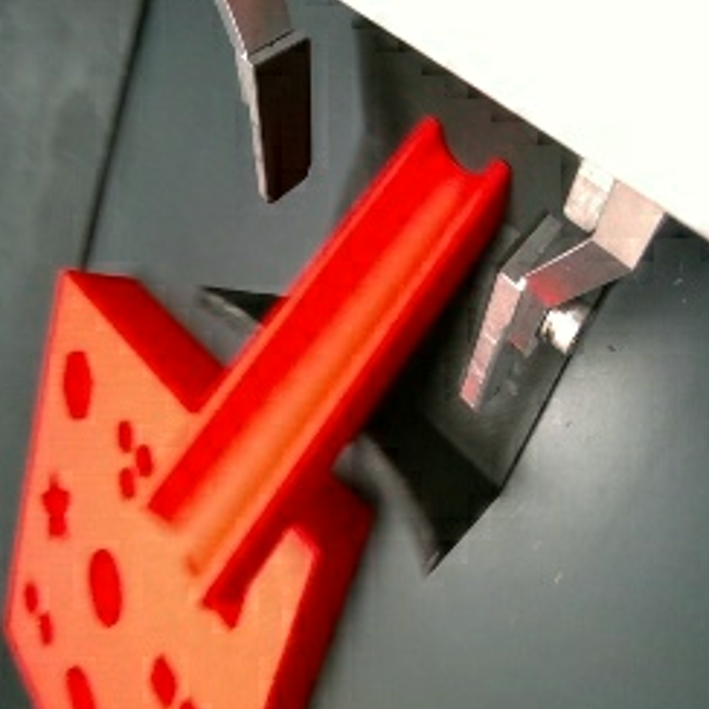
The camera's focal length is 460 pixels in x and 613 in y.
How far off is the surface at (100, 36) from whoever took this picture?
1: 20.0 cm
2: 31.2 cm
3: 12.8 cm
Answer:
2
Find the distance between the surface at (297, 97) and the camera.
1: 13.7 cm
2: 3.0 cm
3: 6.4 cm
Answer:
1
Need the closer of the surface at (27, 405) and the surface at (53, 341) to the camera.
1: the surface at (53, 341)
2: the surface at (27, 405)
Answer:
1
What depth would a depth sensor at the camera report for the surface at (486, 248)?
1: 3.2 cm
2: 19.0 cm
3: 5.8 cm
4: 10.5 cm
Answer:
2
